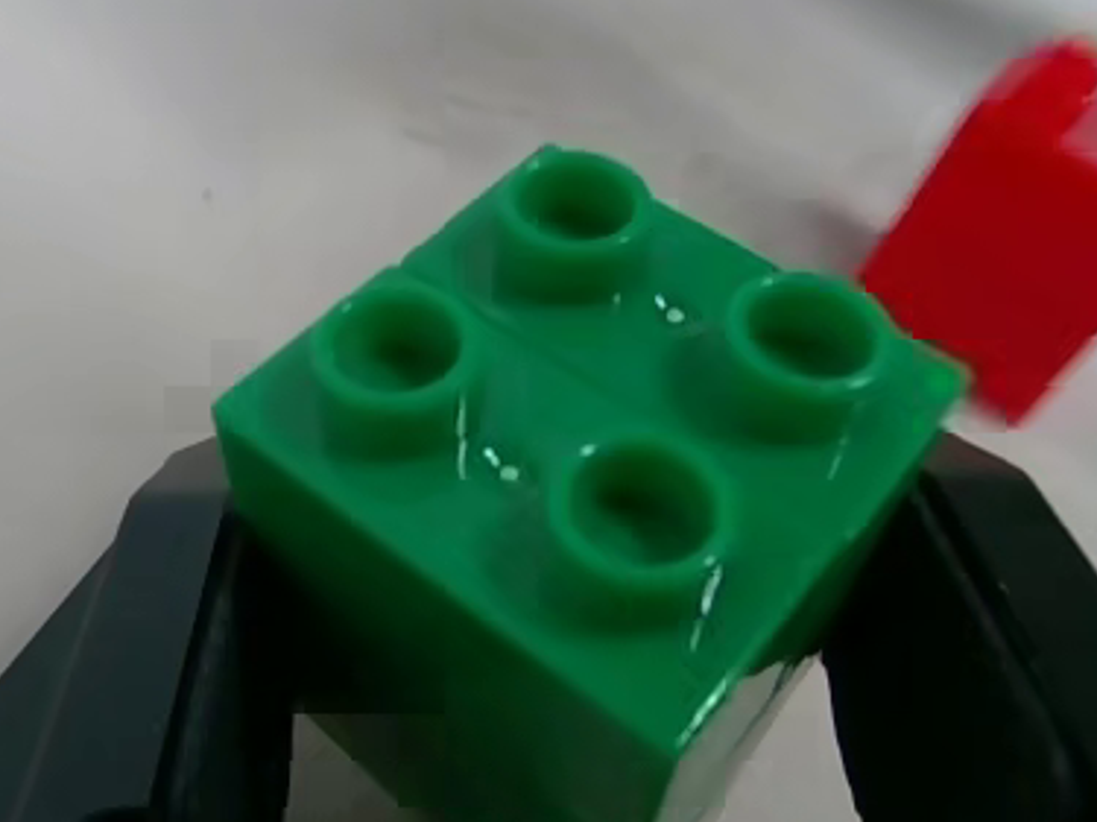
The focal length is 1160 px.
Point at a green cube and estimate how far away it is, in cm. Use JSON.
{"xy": [577, 472], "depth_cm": 6.8}
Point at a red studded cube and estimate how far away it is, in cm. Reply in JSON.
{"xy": [1066, 188], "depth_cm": 14.0}
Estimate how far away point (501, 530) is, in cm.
6.8
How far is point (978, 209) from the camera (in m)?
0.147
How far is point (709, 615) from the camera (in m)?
0.065
